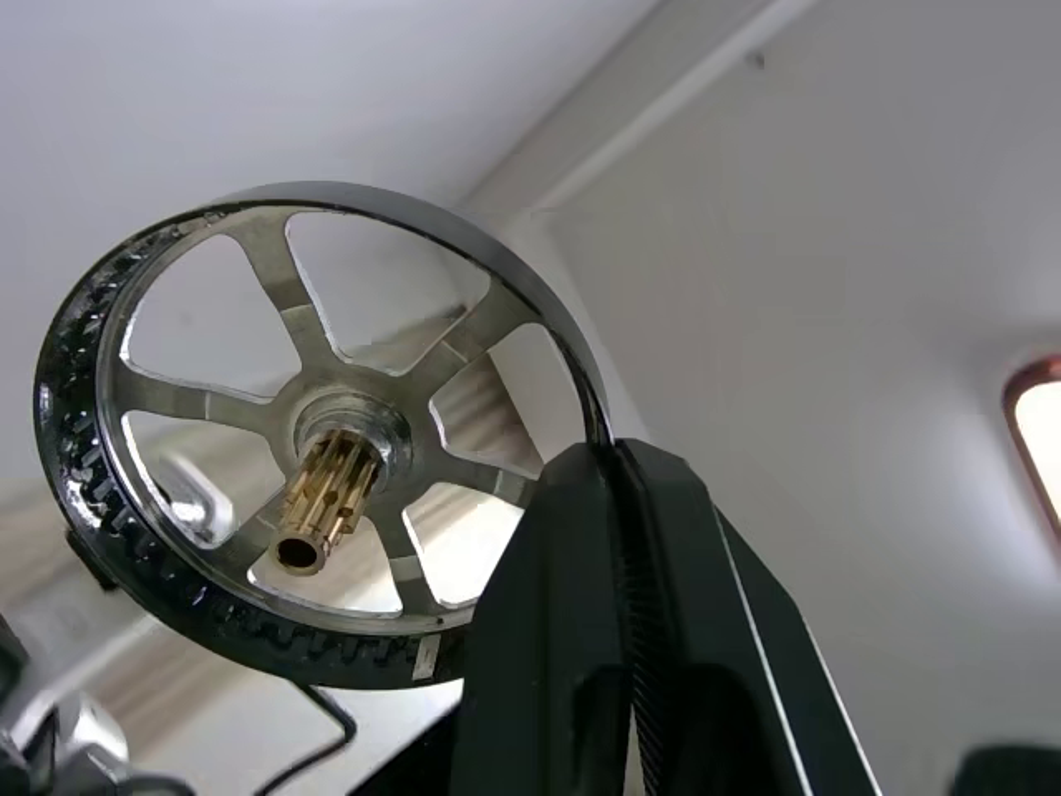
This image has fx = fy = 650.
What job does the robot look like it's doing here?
It seems to be gripping or handling a toothed, spoked wheel by its rim.
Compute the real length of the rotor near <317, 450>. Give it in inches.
1.0
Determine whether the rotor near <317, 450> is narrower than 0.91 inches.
Yes
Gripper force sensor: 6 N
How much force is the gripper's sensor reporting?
The gripper force sensor reports 6 N.
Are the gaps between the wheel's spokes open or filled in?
Open, see-through
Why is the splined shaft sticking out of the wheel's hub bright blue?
The shaft at the hub isn't blue; it is a brassy gold colour.
